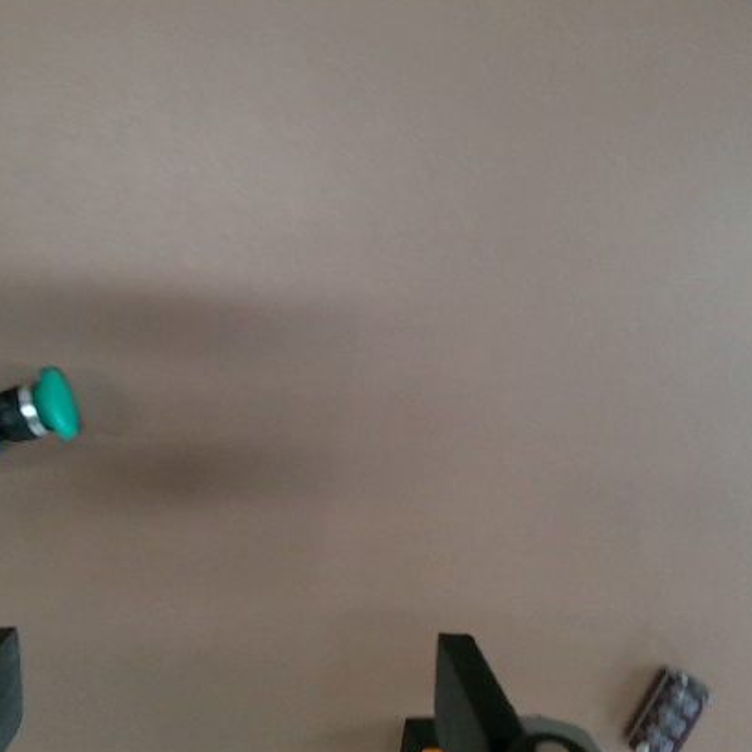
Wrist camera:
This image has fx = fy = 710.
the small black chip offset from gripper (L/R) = Right 274 mm
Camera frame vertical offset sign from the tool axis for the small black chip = Down
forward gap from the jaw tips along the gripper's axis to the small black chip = 289 mm
